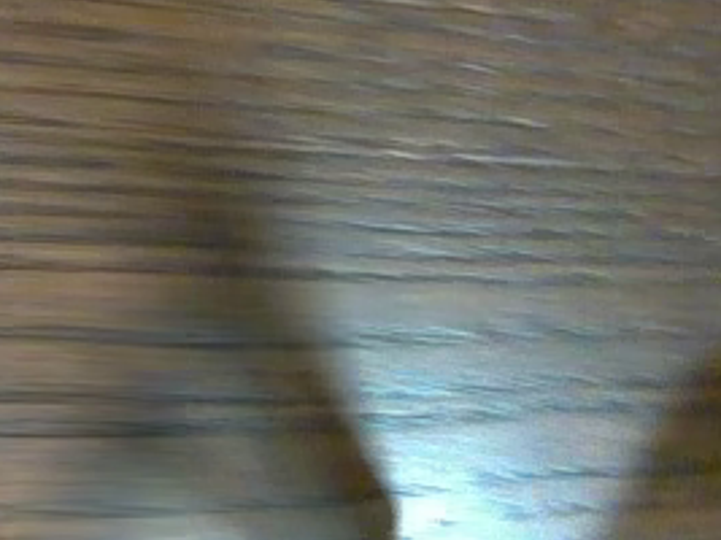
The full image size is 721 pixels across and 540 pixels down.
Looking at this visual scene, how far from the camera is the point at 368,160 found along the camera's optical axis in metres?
0.08

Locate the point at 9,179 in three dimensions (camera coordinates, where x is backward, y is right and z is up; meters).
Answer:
(-0.070, -0.029, 0.008)

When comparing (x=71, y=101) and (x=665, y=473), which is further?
(x=665, y=473)

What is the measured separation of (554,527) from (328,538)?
0.03m

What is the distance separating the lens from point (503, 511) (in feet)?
0.33

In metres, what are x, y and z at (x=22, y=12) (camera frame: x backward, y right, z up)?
(-0.066, -0.026, 0.020)

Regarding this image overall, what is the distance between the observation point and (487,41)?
3.12 inches

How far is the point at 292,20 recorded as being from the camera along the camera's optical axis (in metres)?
0.07

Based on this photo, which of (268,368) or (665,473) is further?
(665,473)

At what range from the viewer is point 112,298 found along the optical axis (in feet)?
0.25

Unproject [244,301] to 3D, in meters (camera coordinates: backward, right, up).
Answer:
(-0.081, -0.011, -0.003)

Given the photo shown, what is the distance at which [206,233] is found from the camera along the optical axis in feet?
0.26

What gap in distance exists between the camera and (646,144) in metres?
0.09

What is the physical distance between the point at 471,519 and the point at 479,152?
42mm

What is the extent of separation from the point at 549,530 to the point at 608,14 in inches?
2.24

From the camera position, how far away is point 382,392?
0.09 metres

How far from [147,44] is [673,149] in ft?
0.16

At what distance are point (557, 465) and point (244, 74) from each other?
0.06 metres

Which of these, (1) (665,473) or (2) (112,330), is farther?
(1) (665,473)

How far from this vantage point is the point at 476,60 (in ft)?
0.26
